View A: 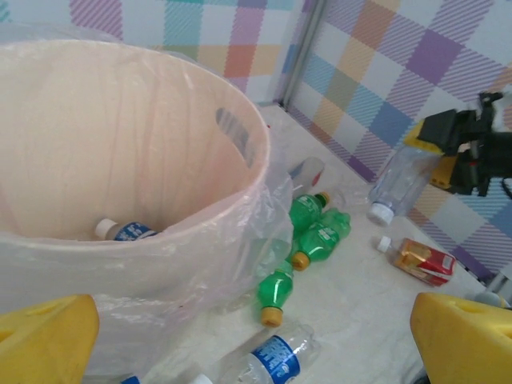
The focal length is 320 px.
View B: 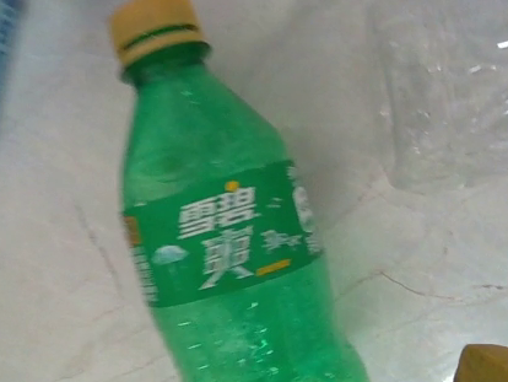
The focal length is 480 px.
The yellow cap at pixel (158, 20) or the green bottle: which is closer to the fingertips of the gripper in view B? green bottle
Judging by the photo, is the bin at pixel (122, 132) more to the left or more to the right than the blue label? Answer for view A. left
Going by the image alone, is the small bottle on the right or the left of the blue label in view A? left
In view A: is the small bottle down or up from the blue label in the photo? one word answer up
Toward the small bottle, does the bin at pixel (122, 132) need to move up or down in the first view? down
